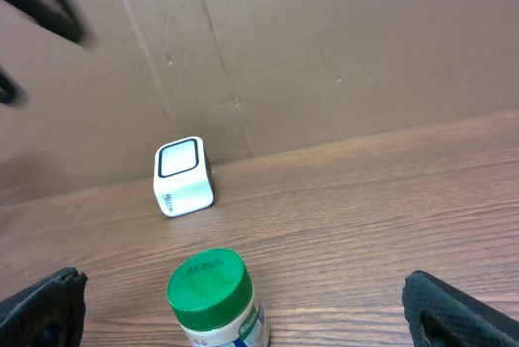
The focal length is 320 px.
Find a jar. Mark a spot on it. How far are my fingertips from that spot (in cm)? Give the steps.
Where the fingertips would meet: at (251, 285), depth ≈ 9.5 cm
Jar: at (210, 292), depth ≈ 23.9 cm
Forward = object depth - fingertip depth = 23.9 - 9.5 = 14.4 cm
Right of the fingertips ≈ -3.1 cm
Down from the fingertips ≈ 5.8 cm
Total distance = √(forward² + right² + down²) = √(14.4² + (-3.1)² + 5.8²) = 15.8 cm
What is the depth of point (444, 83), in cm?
53.8
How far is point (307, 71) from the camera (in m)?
0.566
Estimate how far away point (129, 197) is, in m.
0.661
